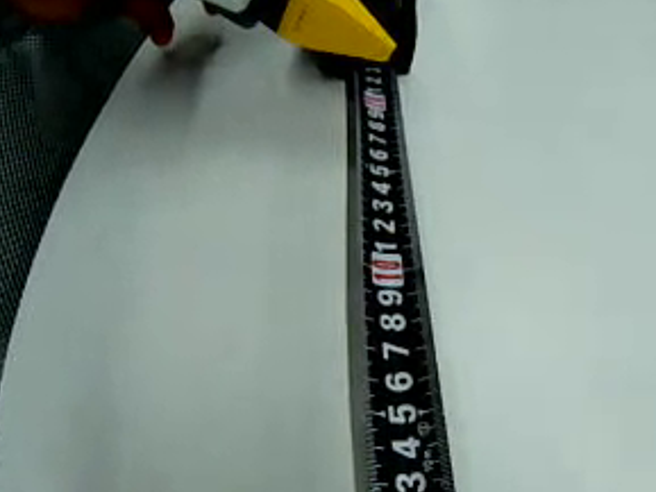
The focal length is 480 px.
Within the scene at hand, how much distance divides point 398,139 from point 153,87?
0.167 meters

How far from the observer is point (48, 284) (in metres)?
0.196

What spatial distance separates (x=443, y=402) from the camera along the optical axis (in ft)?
0.440

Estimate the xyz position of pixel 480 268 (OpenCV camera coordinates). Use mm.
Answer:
(54, 8, 166)

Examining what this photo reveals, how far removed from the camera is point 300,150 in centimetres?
21.6

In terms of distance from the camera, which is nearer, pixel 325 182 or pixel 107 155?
pixel 325 182

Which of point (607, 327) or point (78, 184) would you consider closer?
point (607, 327)

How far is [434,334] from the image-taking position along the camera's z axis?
15.3 centimetres

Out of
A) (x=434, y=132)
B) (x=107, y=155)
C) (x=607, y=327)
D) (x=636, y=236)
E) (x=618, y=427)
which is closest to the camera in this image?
(x=618, y=427)

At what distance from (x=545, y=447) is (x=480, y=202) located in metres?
0.098

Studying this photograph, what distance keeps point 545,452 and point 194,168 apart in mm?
189

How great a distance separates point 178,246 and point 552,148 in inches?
6.60

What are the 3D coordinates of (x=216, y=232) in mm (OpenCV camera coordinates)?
(-46, -6, 195)

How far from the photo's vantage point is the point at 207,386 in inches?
6.11

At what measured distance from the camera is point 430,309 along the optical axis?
15.9 centimetres

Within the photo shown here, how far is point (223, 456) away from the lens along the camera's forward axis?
0.140m

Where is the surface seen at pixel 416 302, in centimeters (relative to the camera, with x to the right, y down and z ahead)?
(2.9, 1.9, 15.4)

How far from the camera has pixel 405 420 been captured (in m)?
0.129

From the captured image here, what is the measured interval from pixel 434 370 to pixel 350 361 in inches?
1.09

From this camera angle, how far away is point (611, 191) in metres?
0.180

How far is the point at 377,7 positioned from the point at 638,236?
0.171 metres

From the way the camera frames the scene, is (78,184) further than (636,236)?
Yes

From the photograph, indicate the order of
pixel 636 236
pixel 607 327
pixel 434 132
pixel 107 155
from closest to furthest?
pixel 607 327 < pixel 636 236 < pixel 434 132 < pixel 107 155
